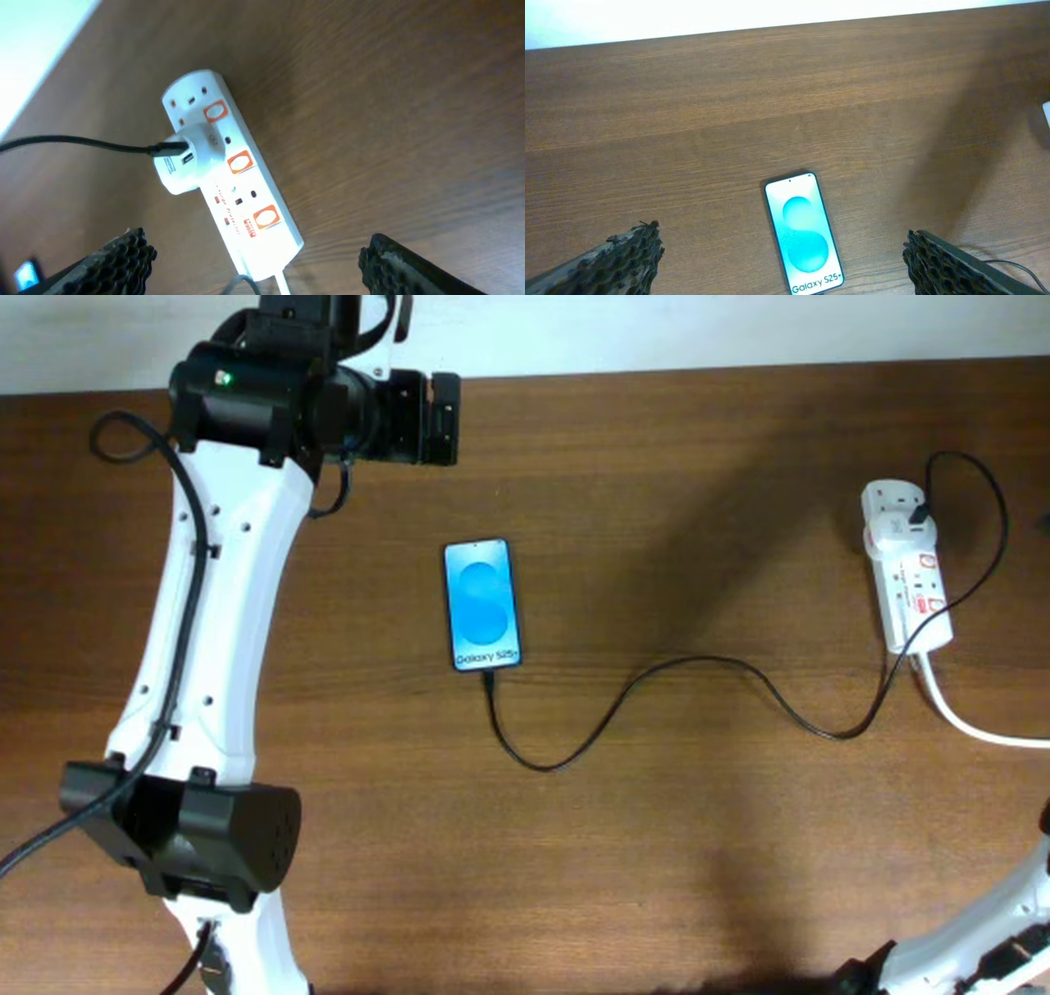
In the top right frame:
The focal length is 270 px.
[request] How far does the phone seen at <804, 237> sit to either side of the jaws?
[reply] That's 22 millimetres to the right.
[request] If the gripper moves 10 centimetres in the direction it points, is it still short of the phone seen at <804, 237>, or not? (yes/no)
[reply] Yes.
